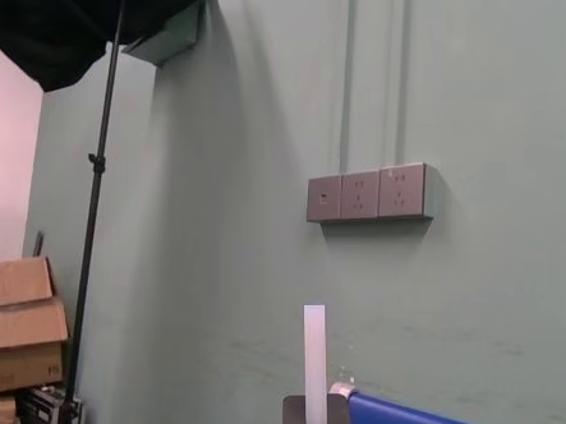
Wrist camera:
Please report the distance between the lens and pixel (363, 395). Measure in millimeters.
426
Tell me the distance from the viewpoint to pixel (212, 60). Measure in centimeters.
140.2
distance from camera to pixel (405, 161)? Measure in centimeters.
88.6
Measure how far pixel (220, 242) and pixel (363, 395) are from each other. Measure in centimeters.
86.8
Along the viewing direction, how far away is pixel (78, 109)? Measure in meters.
2.191
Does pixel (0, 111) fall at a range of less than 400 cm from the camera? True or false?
true
